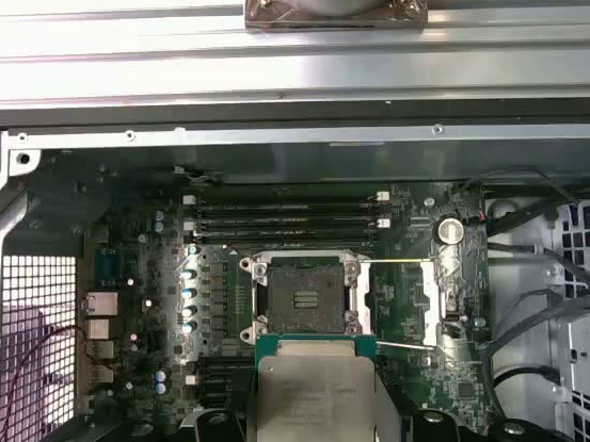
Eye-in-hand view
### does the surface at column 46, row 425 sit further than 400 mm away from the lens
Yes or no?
no

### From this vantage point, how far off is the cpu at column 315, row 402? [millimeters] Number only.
154

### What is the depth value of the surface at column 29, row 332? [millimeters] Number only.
242

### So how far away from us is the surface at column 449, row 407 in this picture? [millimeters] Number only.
322

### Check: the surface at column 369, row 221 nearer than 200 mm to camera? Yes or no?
no

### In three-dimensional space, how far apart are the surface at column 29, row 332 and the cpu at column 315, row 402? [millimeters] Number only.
185

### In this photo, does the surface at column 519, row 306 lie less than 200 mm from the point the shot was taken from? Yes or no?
no

